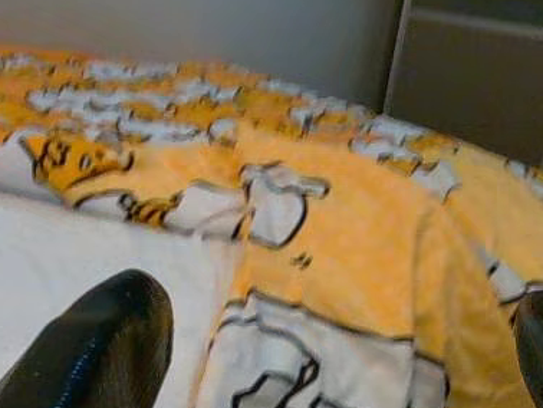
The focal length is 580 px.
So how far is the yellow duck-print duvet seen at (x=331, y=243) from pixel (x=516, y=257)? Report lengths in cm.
Roughly 24.8 cm.
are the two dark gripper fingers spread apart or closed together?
they're spread wide apart.
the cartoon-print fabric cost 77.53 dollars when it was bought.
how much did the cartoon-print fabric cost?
77.53 dollars
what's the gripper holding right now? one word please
nothing
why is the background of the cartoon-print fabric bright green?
it's not green, it's yellow-orange
